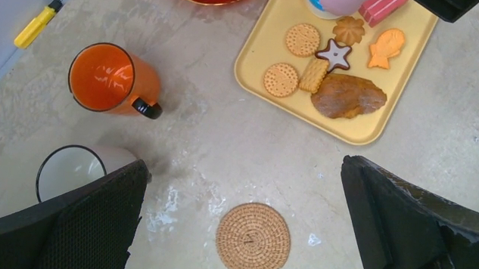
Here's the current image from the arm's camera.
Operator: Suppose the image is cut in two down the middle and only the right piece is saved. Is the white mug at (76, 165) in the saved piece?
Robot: No
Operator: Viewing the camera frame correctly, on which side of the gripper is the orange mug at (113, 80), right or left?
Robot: Left
